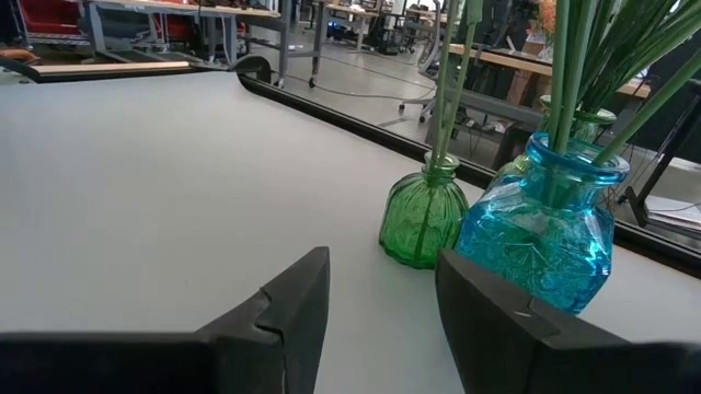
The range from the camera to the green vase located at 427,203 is 0.257 m.
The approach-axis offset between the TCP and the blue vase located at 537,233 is 0.053 m.
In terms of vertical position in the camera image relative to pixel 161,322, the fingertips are further up.
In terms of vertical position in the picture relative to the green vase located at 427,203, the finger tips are further down.
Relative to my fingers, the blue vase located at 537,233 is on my right.
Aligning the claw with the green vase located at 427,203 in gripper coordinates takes 0.044 m right and 0.038 m down.
